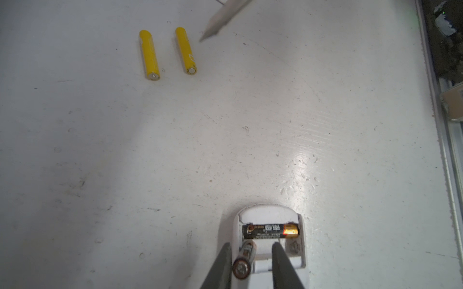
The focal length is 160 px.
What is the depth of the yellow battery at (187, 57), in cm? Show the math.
Actual size: about 4.5 cm
Edge pixels: (179, 27), (192, 74)
Apparent size = sqrt((192 - 179)^2 + (74 - 27)^2) = 49 px
Depth = focal length * actual size / apparent size = 160 * 4.5 / 49 = 14.7 cm
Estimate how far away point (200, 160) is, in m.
0.14
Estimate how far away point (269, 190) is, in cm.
14.5
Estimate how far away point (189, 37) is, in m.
0.17
